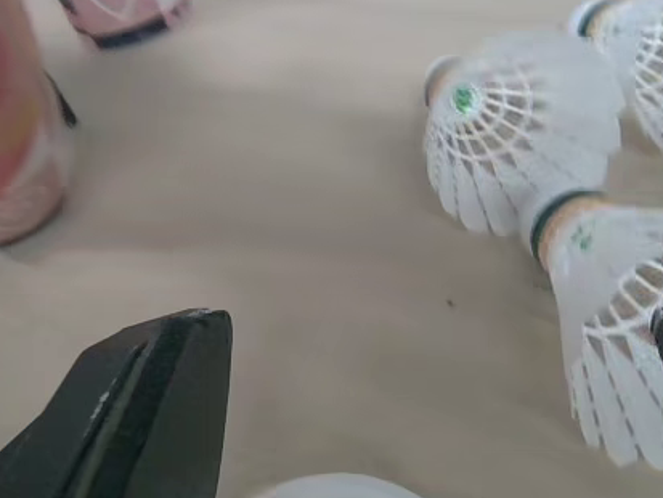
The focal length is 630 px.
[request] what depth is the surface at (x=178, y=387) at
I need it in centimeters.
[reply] 7.4 centimeters.
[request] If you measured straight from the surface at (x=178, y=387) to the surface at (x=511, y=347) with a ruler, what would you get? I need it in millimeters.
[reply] 106 millimeters.
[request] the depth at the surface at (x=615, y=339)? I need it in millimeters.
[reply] 129 millimeters.
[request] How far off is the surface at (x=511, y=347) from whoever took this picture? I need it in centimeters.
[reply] 15.8 centimeters.
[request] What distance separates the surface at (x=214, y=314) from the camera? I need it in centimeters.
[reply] 9.5 centimeters.
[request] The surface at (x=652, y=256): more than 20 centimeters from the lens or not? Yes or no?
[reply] No.
